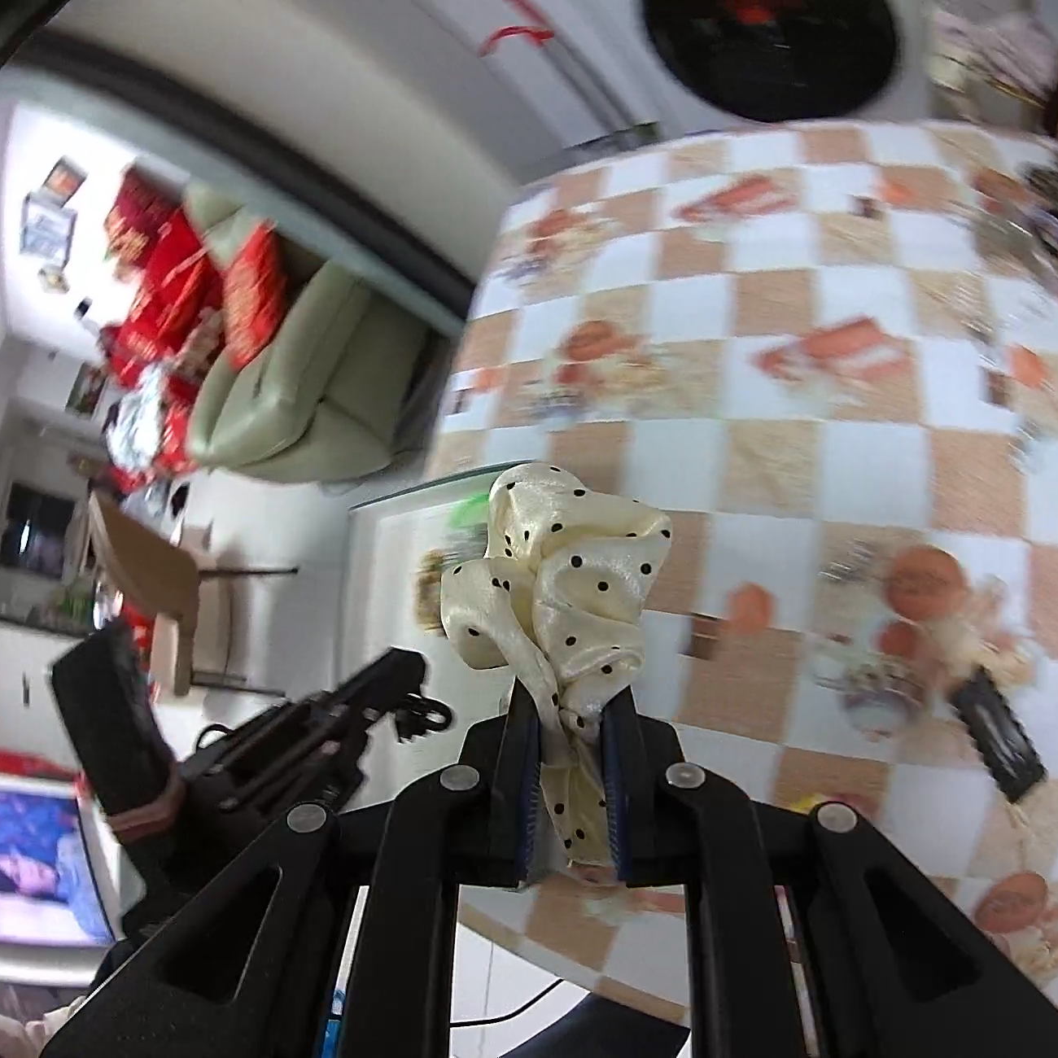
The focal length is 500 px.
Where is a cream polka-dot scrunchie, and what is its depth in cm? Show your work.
Position in the image: (550, 604)
Edge pixels: (451, 642), (633, 677)
Span in the image = √((633 - 451)² + (677 - 642)²) = 185 px
True span ≈ 4.4 cm
Depth = focal length · true span / span in the image = 500 · 4.4 / 185 = 11.9 cm
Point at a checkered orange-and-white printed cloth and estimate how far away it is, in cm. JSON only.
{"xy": [650, 291], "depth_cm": 35.5}
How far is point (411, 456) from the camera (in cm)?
135.5
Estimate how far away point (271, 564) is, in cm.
172.9
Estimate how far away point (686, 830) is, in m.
0.070
